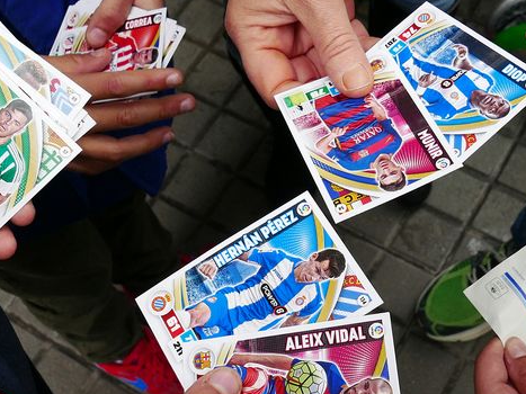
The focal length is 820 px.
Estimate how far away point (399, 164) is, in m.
0.689
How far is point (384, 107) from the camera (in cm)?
69.7
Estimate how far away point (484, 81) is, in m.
0.718
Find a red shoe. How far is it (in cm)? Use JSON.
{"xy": [146, 369], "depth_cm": 92.5}
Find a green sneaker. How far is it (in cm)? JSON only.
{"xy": [454, 302], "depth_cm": 96.6}
